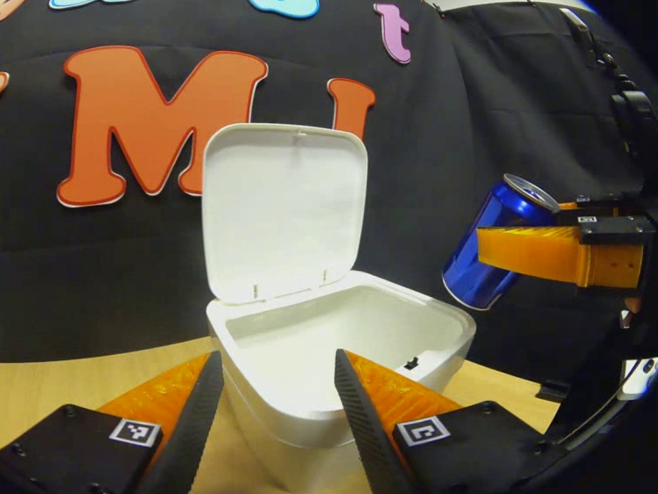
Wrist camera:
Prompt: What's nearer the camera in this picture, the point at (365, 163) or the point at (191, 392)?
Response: the point at (191, 392)

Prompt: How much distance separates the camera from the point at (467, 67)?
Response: 19.5 inches

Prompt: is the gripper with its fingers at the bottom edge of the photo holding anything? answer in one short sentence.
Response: no, its fingers are open with nothing gripped between them.

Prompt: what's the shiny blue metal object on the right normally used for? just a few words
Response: holding a drink

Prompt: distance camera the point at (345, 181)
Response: 12.4 inches

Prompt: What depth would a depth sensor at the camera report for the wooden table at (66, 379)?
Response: 12.6 inches

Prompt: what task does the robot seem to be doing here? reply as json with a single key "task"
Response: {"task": "throwing a can away in a bin"}

